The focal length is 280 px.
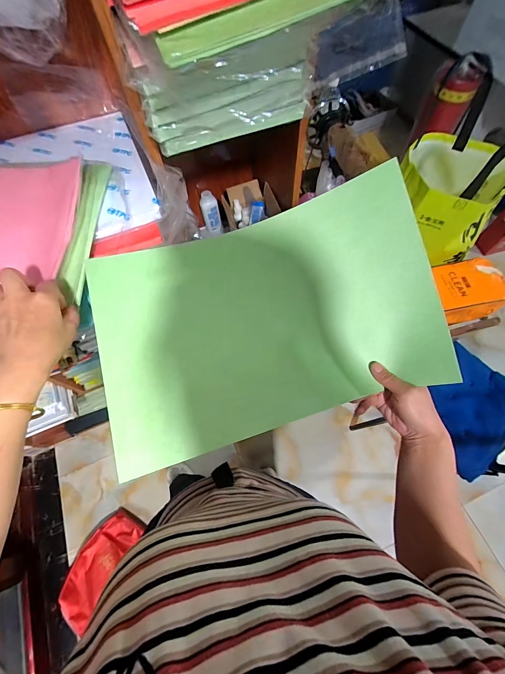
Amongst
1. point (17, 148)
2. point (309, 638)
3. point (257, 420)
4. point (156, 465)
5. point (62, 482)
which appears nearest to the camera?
point (309, 638)

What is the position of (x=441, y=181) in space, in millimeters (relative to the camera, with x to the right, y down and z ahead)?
(506, -415, 758)

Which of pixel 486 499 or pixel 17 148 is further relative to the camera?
pixel 486 499

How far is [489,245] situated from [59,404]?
257.0 cm

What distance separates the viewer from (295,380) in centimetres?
38.7

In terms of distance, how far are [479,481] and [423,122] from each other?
1.91m

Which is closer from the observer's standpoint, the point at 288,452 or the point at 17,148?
the point at 17,148

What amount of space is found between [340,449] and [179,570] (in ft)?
4.19

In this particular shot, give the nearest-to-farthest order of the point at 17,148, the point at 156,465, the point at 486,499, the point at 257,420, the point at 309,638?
1. the point at 309,638
2. the point at 156,465
3. the point at 257,420
4. the point at 17,148
5. the point at 486,499

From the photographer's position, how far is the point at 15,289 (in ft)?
1.05

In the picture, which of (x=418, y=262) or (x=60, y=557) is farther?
(x=60, y=557)

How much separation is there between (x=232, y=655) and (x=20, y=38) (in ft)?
2.35

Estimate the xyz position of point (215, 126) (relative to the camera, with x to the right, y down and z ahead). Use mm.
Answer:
(-53, -304, 409)

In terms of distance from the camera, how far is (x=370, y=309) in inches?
16.19

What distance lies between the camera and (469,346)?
5.917 feet

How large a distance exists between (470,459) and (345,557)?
0.96 meters

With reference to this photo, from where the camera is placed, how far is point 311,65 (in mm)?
373

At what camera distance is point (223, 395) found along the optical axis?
365 mm

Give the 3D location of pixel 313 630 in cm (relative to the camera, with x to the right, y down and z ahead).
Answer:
(3.8, 18.1, 17.5)

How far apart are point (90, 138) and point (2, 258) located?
0.31 metres

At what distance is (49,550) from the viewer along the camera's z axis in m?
1.22

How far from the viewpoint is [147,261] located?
1.334ft

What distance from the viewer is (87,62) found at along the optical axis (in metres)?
0.52
